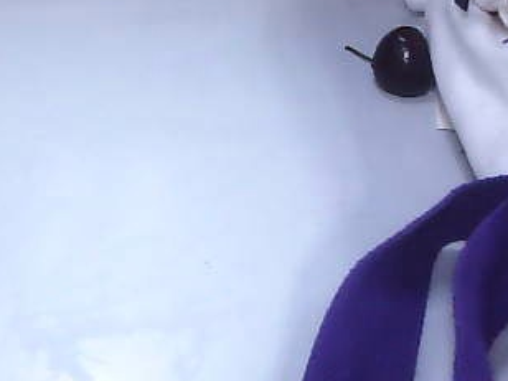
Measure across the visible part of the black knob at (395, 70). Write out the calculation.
True size ~ 2.9 cm
Endpoints: (383, 37), (406, 97)
Apparent size = sqrt((406 - 383)**2 + (97 - 37)**2) = 64 px
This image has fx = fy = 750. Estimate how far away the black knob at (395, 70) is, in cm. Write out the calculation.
Depth = focal length * true size / apparent size = 750 * 2.9 / 64 = 34.0 cm
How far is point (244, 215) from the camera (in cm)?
29.7
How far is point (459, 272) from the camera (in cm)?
21.9
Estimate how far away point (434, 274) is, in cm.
26.9
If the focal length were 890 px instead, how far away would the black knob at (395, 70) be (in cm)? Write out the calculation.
Depth = focal length * true size / apparent size = 890 * 2.9 / 64 = 40.3 cm
